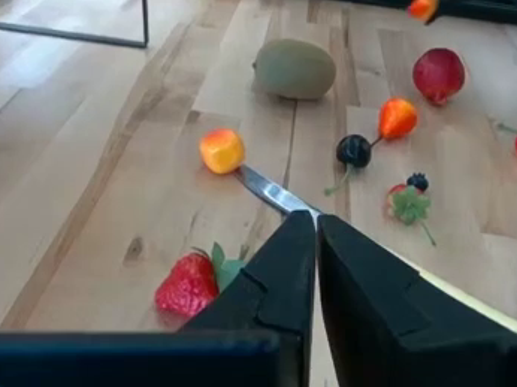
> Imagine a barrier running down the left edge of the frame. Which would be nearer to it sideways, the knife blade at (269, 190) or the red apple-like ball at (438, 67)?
the knife blade
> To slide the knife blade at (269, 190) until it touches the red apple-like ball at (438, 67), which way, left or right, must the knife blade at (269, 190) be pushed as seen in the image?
right
